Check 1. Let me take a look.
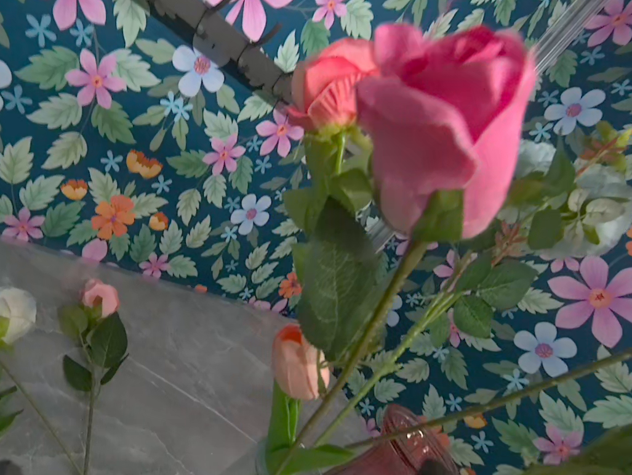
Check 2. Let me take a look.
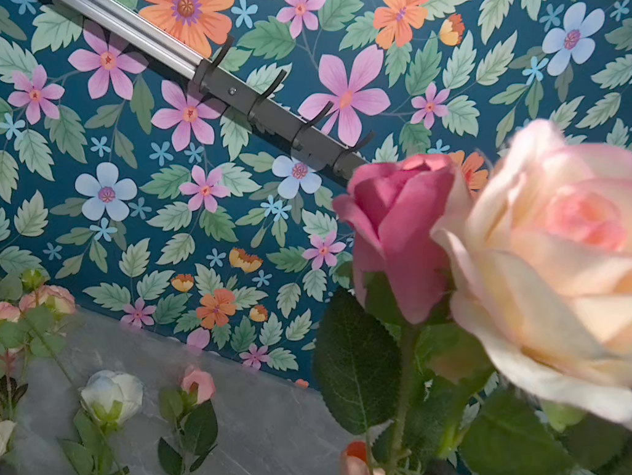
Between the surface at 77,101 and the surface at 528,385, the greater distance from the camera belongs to the surface at 77,101.
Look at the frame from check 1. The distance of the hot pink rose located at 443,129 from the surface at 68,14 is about 0.514 m.
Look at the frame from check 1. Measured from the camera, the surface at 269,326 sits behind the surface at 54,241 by 0.329 m.
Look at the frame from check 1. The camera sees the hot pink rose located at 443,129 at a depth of 0.117 m.
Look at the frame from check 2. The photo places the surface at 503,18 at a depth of 0.654 m.
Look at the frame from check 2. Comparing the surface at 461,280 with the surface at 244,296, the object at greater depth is the surface at 244,296.
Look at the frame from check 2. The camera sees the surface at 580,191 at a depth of 0.136 m.
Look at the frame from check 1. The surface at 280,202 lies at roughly 0.817 m from the camera.
